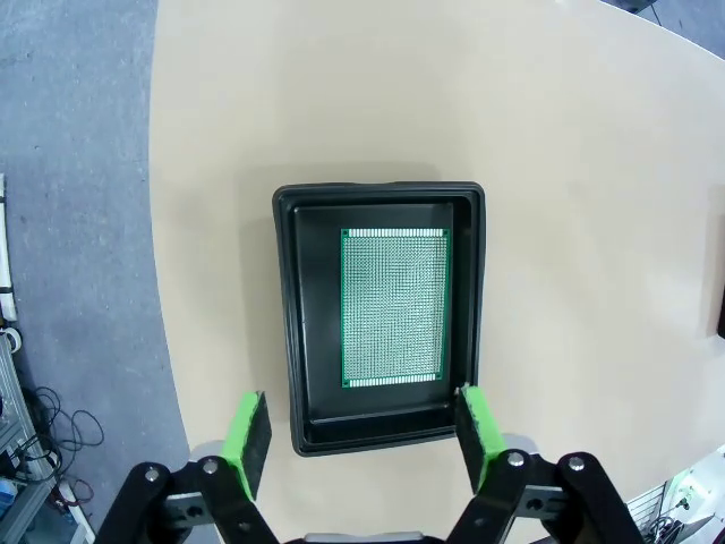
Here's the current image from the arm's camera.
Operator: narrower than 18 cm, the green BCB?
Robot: Yes.
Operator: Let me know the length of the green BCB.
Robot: 11.9 cm.
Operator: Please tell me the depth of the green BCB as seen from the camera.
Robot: 29.6 cm.
